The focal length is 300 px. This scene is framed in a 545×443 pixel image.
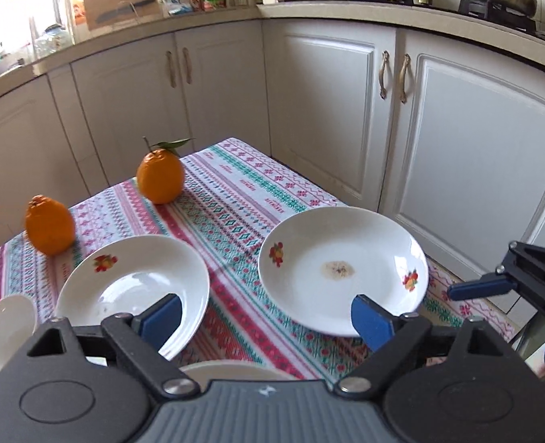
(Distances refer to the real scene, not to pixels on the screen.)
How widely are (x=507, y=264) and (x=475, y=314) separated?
12.0 centimetres

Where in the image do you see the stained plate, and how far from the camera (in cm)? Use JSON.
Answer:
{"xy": [345, 267], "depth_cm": 32.9}

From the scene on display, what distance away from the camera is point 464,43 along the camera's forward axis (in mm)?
503

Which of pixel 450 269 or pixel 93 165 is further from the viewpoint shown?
pixel 93 165

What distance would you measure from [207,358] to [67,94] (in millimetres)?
972

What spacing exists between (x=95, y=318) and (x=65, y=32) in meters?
1.34

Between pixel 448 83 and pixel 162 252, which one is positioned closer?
pixel 162 252

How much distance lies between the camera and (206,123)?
3.814 ft

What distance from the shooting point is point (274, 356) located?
10.09 inches

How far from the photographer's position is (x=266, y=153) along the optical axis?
1.43 m

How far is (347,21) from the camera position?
73.0cm

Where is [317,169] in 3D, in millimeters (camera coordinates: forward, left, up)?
(1213, -185, 214)

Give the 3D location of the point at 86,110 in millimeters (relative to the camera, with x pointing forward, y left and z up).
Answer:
(834, 639, 388)

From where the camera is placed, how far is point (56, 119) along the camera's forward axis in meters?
0.78

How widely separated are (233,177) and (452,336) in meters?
0.46

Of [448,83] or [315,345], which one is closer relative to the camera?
[315,345]

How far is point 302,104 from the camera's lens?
1100 millimetres

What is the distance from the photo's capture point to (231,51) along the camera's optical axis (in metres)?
1.05
